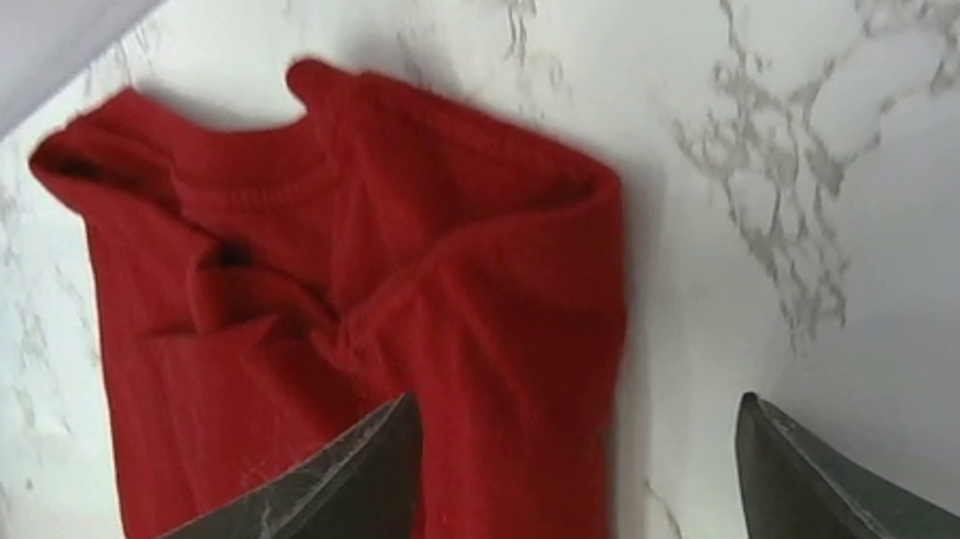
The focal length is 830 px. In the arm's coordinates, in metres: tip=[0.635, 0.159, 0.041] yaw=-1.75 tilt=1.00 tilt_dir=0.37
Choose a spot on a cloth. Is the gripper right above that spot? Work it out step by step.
Cloth: pixel (368, 251)
Spot straight below the gripper: (649, 402)
Offset right in the image ≈ -0.078 m
Offset up in the image ≈ 0.031 m
Image right, in the arm's axes = (cos(yaw), sin(yaw)) = (cos(-1.75), sin(-1.75)) = (-0.178, -0.984)
Image up, in the arm's axes = (-sin(yaw), cos(yaw)) = (0.984, -0.178)
Move = offset right × image right + offset up × image up = -0.078 × (-0.178, -0.984) + 0.031 × (0.984, -0.178) = (0.044, 0.071) m
Goal = tip + move = (0.635, 0.159) + (0.044, 0.071) = (0.679, 0.230) m
Distance to move = √(0.044² + 0.071²) = 0.084 m
Lined up (within 0.02 m)? 0.084 ≥ 0.02, so no
